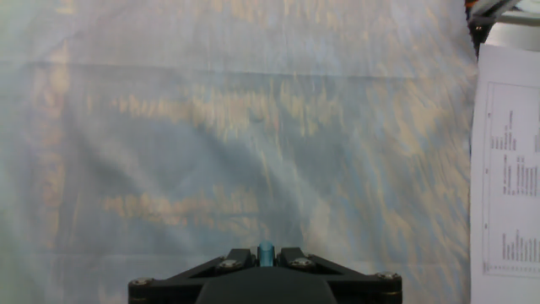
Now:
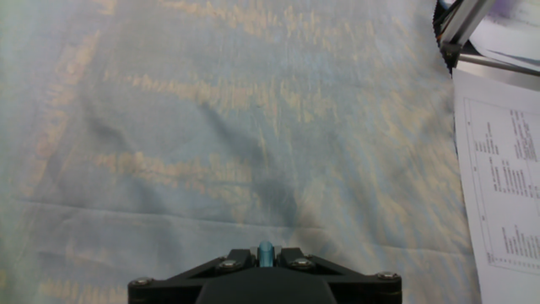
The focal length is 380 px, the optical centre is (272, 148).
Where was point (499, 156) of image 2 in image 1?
[515, 152]
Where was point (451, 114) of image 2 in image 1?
[471, 106]
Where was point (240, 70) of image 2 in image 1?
[234, 73]
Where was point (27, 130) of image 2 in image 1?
[29, 180]
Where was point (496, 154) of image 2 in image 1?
[513, 150]
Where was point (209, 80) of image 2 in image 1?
[202, 92]
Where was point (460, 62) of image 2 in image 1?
[492, 29]
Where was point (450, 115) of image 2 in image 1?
[469, 108]
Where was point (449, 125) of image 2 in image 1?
[466, 121]
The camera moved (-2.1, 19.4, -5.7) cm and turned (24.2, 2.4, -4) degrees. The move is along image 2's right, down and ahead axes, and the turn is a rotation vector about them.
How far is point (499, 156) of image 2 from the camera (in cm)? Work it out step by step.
In image 1: (515, 152)
Lens distortion: small
With the camera's turn undone = (515, 152) rotated by (-24.2, -2.4, 4) degrees = (511, 340)
Parallax in y = 340 - 156 = 184 px
Pixels from centre = 340 - 148 = 192 px
Depth = (focal length * move down - pixels from centre * move ahead) / parallax = (380 * 19.4 - 192 * (-5.7)) / 184 = (7372 - (-1094.4)) / 184 = 8466.4 / 184 = 46.0 cm
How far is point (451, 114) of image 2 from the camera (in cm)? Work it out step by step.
In image 1: (471, 106)
Lens distortion: small
With the camera's turn undone = (471, 106) rotated by (-24.2, -2.4, 4) degrees = (457, 284)
Parallax in y = 284 - 114 = 170 px
Pixels from centre = 284 - 148 = 136 px
Depth = (focal length * move down - pixels from centre * move ahead) / parallax = (380 * 19.4 - 136 * (-5.7)) / 170 = (7372 - (-775.2)) / 170 = 8147.2 / 170 = 47.9 cm
